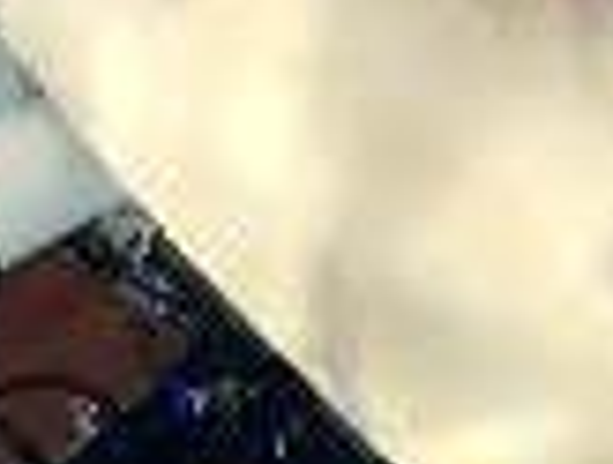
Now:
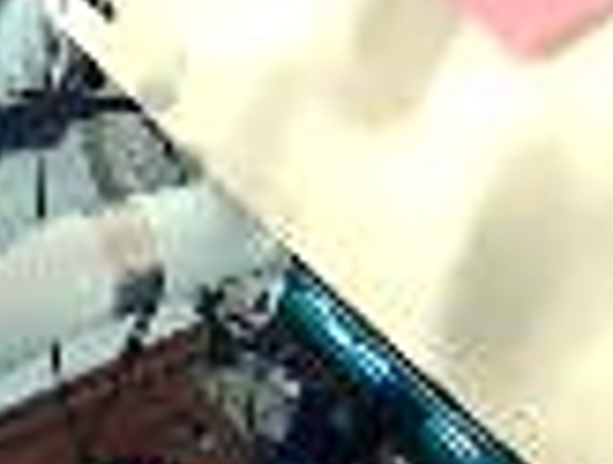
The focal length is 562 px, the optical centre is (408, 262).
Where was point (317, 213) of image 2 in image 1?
[166, 174]
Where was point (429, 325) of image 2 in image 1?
[310, 341]
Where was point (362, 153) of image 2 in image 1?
[213, 111]
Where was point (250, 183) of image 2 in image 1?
[87, 118]
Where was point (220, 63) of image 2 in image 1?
out of view
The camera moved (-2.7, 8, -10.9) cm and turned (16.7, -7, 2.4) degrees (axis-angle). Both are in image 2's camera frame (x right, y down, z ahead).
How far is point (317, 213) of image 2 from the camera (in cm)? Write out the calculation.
Same point in image 1: (166, 174)
Lens distortion: too large to triangulate
Depth ≈ 40.7 cm
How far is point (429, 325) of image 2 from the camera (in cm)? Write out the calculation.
Same point in image 1: (310, 341)
Lens distortion: small
With the camera's turn undone = (310, 341) rotated by (-16.7, 7, -2.4) degrees = (382, 521)
Parallax in y = 521 − 325 = 196 px
Pixels from centre = 521 − 262 = 259 px
Depth = (focal length × move down − pixels from centre × move ahead) / parallax = (562 × 8 − 259 × (-10.9)) / 196 = (4496 − (-2823.1)) / 196 = 7319.1 / 196 = 37.3 cm
